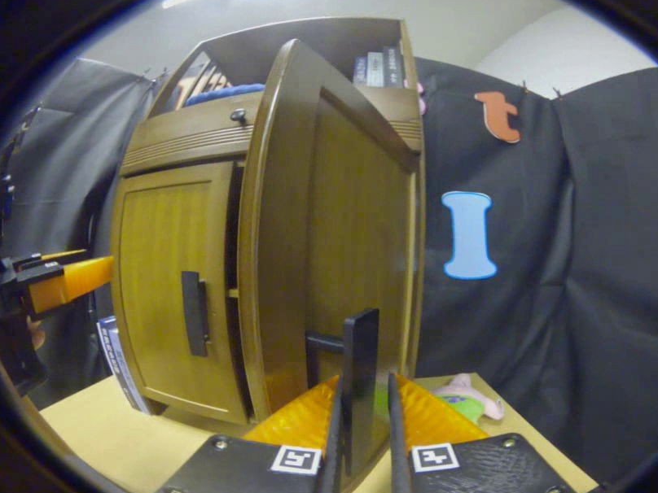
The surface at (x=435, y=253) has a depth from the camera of 71.5 centimetres.
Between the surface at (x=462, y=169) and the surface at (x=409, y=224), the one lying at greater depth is the surface at (x=462, y=169).
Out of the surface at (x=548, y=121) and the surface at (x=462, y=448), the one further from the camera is the surface at (x=548, y=121).
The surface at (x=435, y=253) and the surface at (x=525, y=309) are 40.8 centimetres apart.
